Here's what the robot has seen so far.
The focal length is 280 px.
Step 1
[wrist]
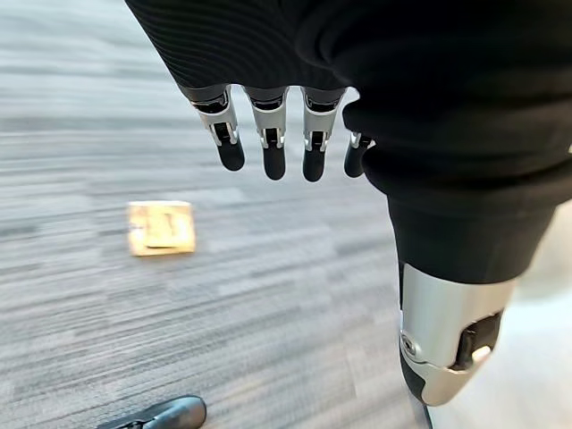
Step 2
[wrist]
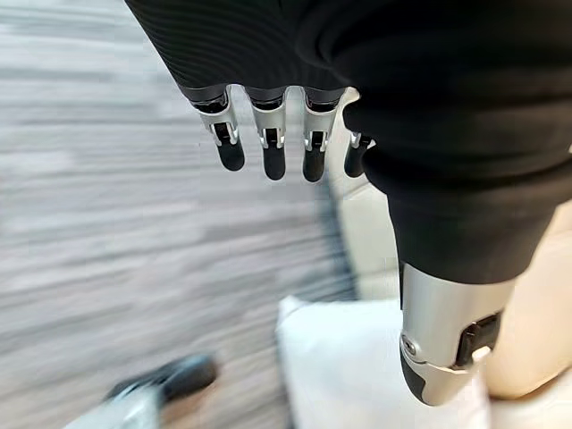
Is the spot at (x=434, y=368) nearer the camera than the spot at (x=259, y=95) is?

yes

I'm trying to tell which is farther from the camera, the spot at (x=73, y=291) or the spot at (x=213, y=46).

The spot at (x=73, y=291) is the farther one.

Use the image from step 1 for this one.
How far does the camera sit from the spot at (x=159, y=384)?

50.2 cm from the camera.

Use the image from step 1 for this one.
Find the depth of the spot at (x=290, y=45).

Somewhere near 6.8 cm.

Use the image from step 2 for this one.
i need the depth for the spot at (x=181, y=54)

7.9 cm.

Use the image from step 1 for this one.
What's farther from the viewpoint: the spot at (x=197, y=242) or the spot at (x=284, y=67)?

I think the spot at (x=197, y=242).

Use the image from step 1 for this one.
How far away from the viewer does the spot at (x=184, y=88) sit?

I'd say 10.0 cm.

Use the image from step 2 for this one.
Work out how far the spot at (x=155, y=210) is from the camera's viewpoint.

About 56.6 cm.

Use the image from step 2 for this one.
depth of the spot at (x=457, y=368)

About 7.9 cm.

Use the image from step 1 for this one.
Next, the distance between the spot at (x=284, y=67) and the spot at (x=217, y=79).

I'd say 2.3 cm.

